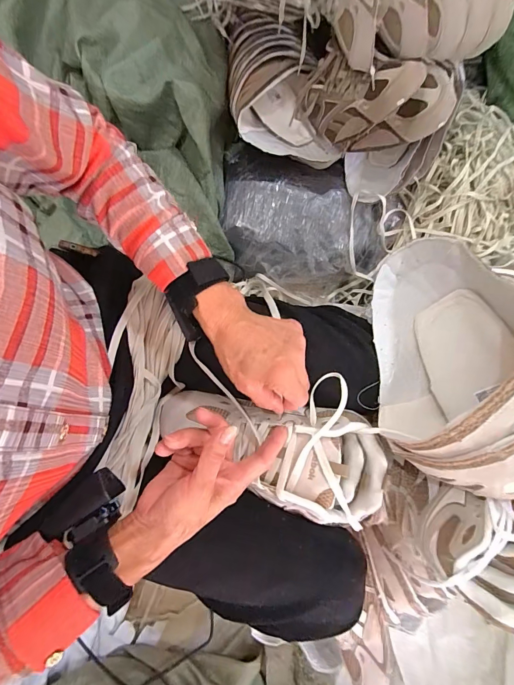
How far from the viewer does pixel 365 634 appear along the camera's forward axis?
0.46m

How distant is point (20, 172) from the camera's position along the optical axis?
0.25 metres

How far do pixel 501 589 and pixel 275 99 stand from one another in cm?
79.0

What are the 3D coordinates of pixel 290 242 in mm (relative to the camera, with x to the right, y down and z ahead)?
(65, -193, 672)

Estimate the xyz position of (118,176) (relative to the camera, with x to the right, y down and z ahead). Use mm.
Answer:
(-113, -135, 285)

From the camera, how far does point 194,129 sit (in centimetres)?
62.2

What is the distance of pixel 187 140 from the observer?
2.128 feet

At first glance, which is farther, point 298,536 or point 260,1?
point 260,1

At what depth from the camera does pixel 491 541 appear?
0.956 feet

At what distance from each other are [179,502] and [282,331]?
0.17 meters

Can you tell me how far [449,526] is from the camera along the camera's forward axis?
322 mm

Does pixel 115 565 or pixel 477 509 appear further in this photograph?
pixel 477 509

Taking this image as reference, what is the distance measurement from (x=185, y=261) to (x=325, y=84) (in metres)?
0.50

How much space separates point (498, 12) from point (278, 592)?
2.649 ft

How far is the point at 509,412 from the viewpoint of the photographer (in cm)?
25.5

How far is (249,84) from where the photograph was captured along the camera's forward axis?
0.65m

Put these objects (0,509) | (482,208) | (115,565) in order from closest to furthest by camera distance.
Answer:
(0,509), (115,565), (482,208)

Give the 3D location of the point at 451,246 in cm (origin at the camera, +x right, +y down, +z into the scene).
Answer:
(20.0, -9.9, 36.1)

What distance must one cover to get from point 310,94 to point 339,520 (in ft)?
2.20

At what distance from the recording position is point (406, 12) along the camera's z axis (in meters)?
0.48

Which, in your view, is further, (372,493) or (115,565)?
(372,493)

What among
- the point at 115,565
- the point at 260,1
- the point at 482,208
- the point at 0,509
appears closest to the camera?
the point at 0,509

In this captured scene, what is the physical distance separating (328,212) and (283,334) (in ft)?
1.44
